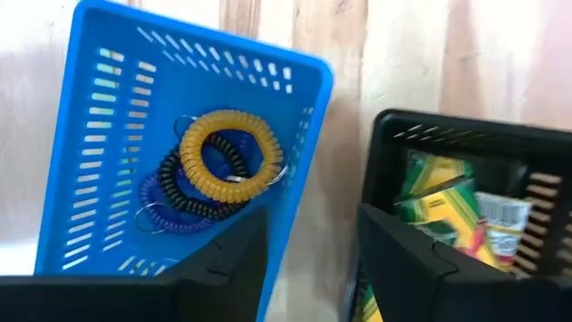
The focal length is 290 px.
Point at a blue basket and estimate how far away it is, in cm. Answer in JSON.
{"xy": [157, 68], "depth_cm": 16.8}
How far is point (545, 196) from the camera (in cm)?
14.9
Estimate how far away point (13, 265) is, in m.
0.20
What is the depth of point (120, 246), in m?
0.18
